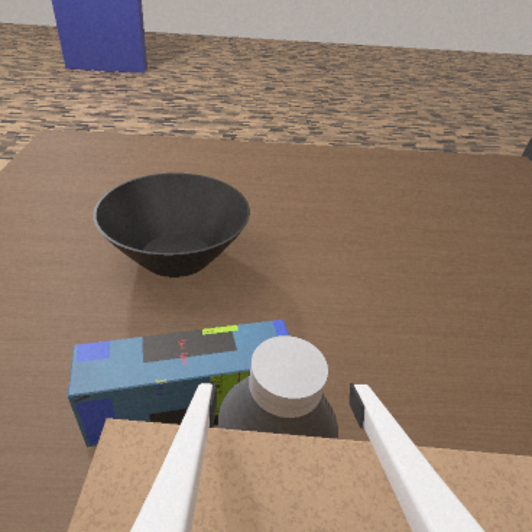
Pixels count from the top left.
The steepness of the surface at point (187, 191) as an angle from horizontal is 58 degrees.
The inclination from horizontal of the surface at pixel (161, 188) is 59 degrees.
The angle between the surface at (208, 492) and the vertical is 90 degrees.
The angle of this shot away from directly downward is 51 degrees.
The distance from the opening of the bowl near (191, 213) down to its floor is 5.4cm.
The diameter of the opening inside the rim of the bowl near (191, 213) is 14.1cm.
